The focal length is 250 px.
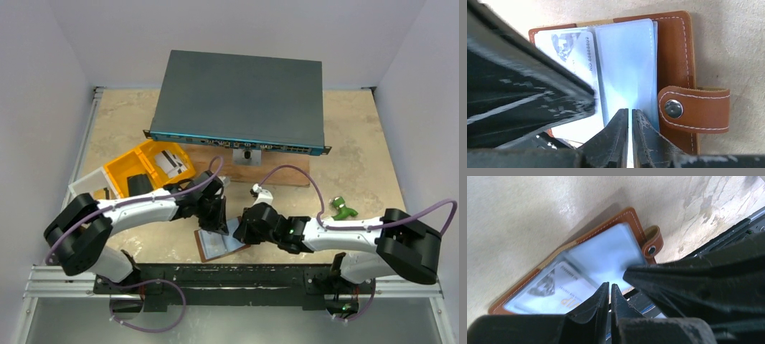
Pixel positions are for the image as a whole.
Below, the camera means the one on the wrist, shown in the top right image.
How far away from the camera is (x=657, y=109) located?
5.39 inches

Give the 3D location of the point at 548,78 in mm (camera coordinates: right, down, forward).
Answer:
(-32, -3, 121)

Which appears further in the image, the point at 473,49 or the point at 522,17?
the point at 522,17

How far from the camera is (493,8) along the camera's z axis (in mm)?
258

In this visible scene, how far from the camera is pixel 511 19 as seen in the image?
244 millimetres

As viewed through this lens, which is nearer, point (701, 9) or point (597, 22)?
point (701, 9)

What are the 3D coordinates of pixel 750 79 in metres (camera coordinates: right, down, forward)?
(0.073, -0.003, 0.129)

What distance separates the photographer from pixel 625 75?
15.5cm

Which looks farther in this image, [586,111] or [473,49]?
[586,111]

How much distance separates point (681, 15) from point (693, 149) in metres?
0.073

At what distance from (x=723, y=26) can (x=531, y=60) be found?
10.1 centimetres

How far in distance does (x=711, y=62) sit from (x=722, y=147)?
0.177ft

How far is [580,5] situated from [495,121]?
106 mm

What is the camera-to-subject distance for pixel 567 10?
0.646 feet

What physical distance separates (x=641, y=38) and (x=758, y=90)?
0.229 feet

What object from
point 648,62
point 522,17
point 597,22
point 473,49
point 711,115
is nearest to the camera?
point 473,49

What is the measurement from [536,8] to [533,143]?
142mm

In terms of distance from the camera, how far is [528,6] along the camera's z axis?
0.733ft

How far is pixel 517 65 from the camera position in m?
0.108

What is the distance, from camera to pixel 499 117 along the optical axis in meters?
0.122

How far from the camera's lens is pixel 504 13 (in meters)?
0.248

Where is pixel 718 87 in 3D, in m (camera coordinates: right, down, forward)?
(0.059, 0.002, 0.139)

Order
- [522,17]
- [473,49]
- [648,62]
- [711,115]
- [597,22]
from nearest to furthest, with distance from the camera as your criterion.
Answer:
1. [473,49]
2. [711,115]
3. [648,62]
4. [597,22]
5. [522,17]
